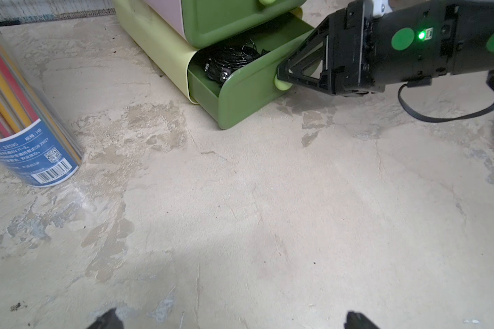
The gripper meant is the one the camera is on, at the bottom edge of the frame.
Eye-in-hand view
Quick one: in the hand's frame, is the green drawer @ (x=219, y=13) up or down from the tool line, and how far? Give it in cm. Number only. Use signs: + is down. -13.0
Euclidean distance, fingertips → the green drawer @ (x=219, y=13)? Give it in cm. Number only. 25.0
